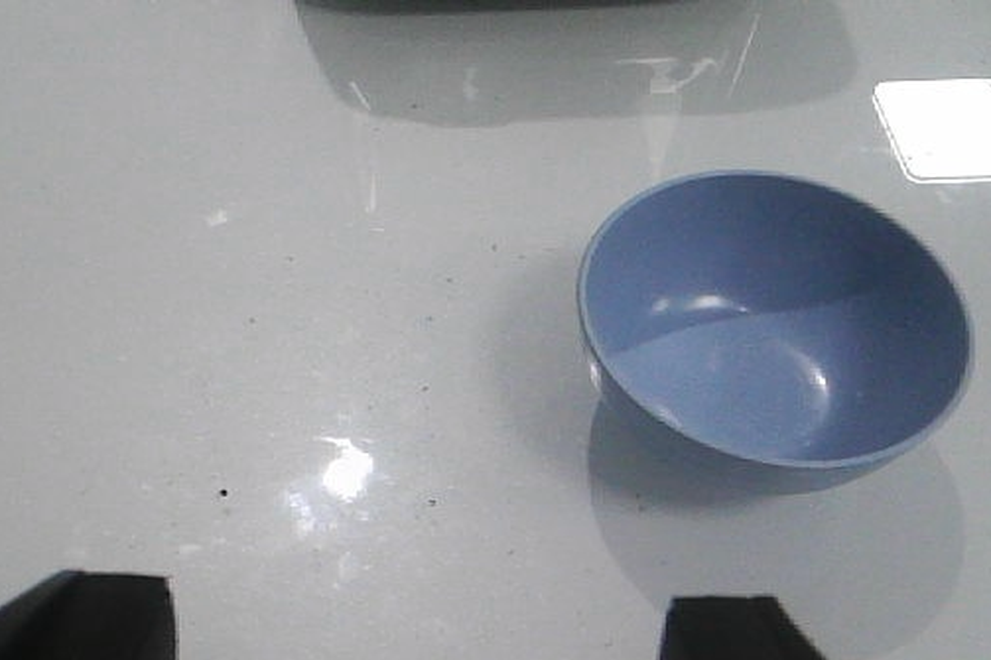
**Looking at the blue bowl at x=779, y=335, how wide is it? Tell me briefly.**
Around 13.0 centimetres, I'd say.

